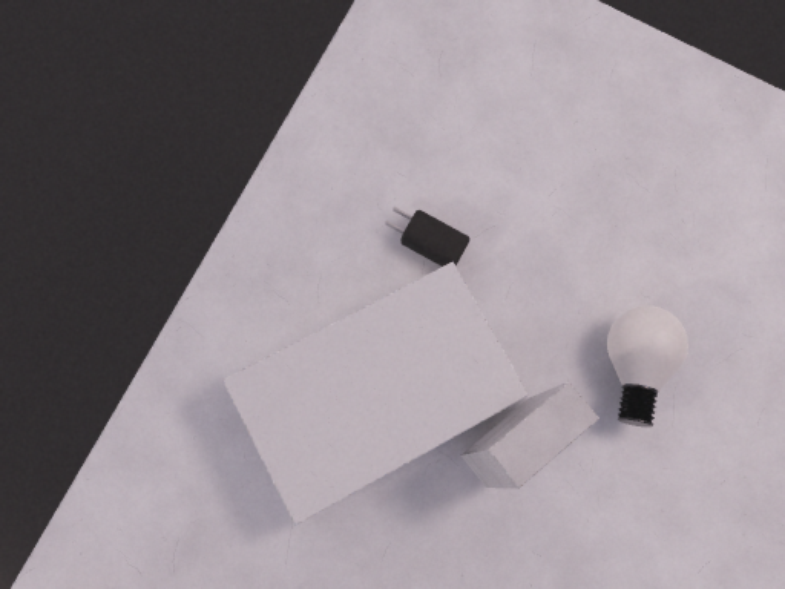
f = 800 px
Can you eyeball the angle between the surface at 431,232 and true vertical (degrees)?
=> 90°
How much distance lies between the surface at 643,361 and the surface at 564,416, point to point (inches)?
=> 4.0 inches
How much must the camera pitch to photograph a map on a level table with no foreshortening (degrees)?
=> 14°
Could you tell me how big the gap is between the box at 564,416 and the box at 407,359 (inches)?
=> 0.2 inches
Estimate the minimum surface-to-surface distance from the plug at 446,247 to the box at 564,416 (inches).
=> 4.4 inches
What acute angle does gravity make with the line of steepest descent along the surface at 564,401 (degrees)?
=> 89°
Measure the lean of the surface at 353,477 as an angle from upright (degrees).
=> 90°
